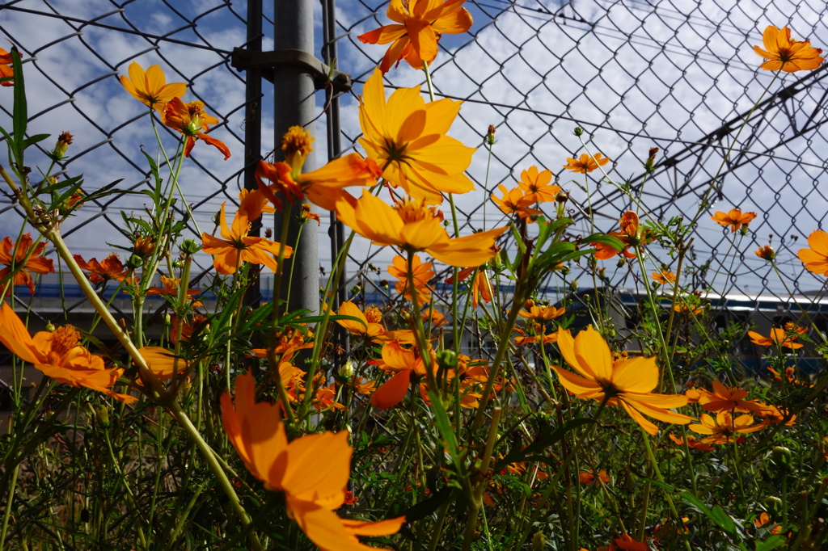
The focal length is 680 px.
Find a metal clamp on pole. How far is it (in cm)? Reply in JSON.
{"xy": [291, 61], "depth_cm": 65.7}
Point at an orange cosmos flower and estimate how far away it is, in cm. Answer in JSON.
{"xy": [299, 470], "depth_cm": 19.1}
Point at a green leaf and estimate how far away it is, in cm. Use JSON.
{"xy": [19, 108], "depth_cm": 24.0}
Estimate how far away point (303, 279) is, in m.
0.611
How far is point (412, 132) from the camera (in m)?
0.269
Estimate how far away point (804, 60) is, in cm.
72.1
